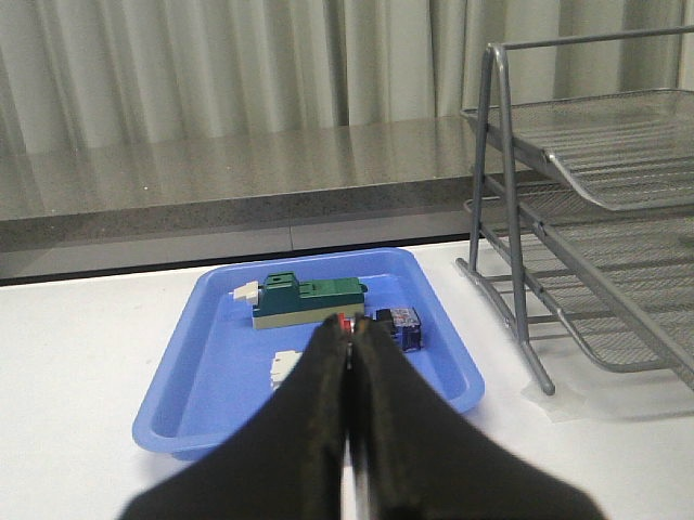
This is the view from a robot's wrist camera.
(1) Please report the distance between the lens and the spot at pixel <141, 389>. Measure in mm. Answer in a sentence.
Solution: Looking through the camera, the spot at pixel <141, 389> is about 488 mm away.
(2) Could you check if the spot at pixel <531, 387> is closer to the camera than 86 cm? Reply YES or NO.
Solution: YES
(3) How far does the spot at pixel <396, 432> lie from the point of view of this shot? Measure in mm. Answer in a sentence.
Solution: From the lens, the spot at pixel <396, 432> is about 73 mm away.
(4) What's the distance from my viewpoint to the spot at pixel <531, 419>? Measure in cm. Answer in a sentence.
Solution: Relative to the camera, the spot at pixel <531, 419> sits at a depth of 40.5 cm.
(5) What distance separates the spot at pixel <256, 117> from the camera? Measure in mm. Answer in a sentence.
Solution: The distance between the lens and the spot at pixel <256, 117> is 1310 mm.
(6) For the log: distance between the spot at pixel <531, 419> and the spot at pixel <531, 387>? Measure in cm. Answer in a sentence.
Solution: Between the spot at pixel <531, 419> and the spot at pixel <531, 387>, the distance is 4.0 cm.
